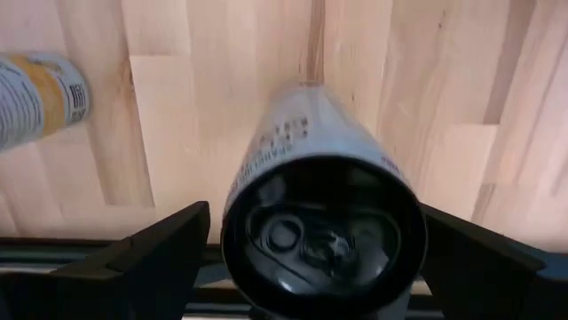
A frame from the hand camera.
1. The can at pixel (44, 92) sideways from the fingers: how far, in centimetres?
left by 15.9 centimetres
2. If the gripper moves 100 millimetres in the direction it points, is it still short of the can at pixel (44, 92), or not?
no
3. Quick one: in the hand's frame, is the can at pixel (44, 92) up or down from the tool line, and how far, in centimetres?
up by 3.4 centimetres
